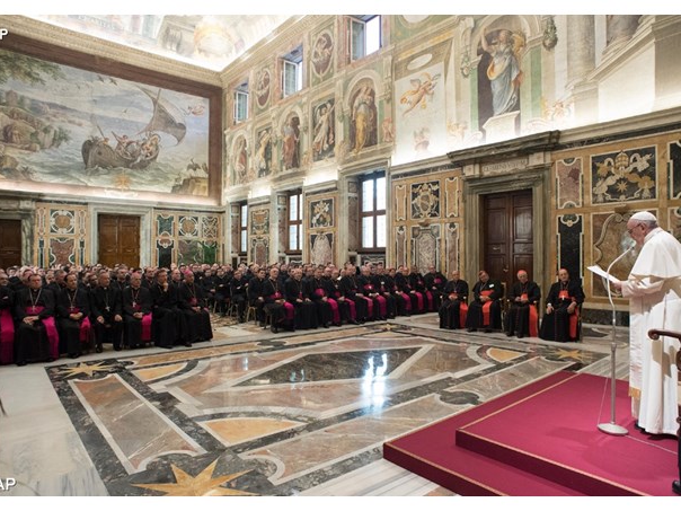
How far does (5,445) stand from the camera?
3.37 metres

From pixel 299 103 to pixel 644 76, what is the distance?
1122 centimetres

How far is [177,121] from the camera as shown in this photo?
1901 centimetres

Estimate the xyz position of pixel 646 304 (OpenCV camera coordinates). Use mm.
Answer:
(2417, 383, 3353)

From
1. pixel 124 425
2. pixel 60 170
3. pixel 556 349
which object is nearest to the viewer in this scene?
pixel 124 425

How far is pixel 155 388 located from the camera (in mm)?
4860

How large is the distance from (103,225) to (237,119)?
25.0ft

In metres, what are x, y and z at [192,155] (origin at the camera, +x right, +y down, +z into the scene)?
(-6.84, -4.63, 19.48)

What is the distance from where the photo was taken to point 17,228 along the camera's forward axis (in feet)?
50.1

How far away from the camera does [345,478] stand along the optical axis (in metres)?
2.88

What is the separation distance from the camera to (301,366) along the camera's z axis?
5.87m

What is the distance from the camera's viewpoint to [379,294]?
1047cm

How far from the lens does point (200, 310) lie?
7615 millimetres

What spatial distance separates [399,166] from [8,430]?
35.2 ft

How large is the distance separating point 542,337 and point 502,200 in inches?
158

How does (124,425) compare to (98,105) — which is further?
(98,105)

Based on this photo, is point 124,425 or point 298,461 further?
point 124,425

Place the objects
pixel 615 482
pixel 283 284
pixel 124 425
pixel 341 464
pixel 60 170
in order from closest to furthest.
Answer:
pixel 615 482
pixel 341 464
pixel 124 425
pixel 283 284
pixel 60 170

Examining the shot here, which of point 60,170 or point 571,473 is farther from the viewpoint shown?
point 60,170

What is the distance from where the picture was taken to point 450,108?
11.3m

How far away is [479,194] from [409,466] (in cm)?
865

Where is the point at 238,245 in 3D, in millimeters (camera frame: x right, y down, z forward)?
(-4812, -479, 19912)

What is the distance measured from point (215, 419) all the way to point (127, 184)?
16491 millimetres
